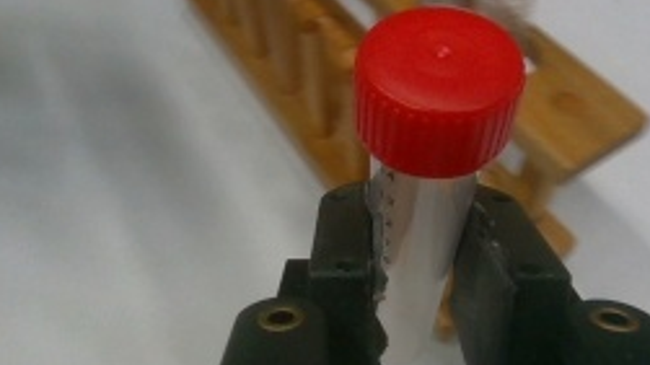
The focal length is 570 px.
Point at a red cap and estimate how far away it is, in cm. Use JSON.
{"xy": [438, 55], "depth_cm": 5.5}
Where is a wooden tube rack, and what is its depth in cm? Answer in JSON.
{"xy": [571, 130], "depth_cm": 16.2}
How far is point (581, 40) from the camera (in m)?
0.312
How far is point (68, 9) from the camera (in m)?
0.329
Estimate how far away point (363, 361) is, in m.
0.078
